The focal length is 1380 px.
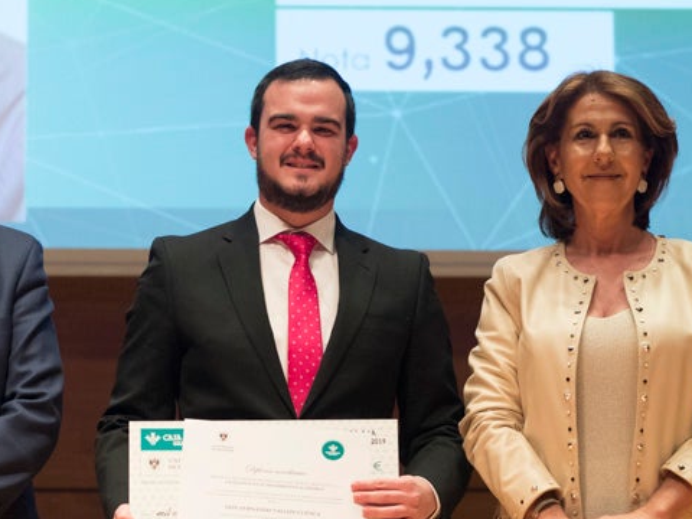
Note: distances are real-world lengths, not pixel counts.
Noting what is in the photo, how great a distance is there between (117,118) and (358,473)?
4.99 feet

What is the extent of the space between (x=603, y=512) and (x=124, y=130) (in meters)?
1.69

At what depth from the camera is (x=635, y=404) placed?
7.99ft

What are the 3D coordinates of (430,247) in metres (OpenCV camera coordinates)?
(0.22, -0.03, 3.55)

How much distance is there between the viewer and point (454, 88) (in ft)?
11.8

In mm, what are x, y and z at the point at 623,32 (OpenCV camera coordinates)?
(716, -585, 3634)

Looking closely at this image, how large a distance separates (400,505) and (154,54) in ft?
5.46

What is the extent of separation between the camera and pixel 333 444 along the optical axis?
2323 millimetres

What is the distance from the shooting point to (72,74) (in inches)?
139

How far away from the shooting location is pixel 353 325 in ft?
8.15

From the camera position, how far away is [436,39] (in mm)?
3598

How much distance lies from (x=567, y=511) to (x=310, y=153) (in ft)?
2.59

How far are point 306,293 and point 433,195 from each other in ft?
3.62

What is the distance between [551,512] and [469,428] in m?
0.23

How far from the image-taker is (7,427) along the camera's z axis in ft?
7.75

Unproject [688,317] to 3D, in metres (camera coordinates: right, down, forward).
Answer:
(0.61, 0.10, 2.47)

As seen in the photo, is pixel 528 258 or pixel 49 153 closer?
pixel 528 258

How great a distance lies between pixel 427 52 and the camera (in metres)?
3.60

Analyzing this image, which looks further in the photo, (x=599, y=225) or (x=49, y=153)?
(x=49, y=153)

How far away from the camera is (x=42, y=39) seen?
353 cm

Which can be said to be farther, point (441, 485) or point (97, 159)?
point (97, 159)
